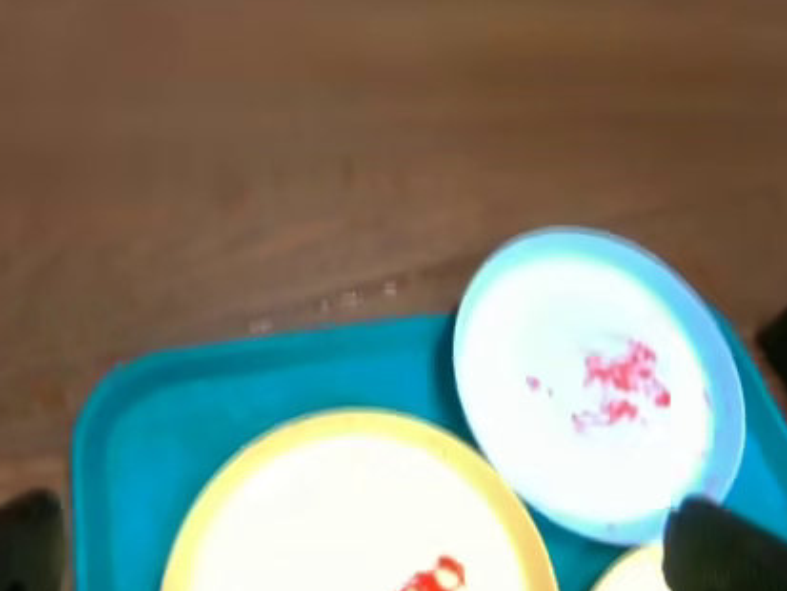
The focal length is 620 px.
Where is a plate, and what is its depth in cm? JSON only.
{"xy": [359, 540], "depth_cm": 31.1}
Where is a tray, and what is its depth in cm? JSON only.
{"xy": [189, 401], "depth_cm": 33.0}
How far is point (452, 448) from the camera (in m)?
0.33
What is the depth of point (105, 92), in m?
0.43
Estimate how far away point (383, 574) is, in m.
0.31
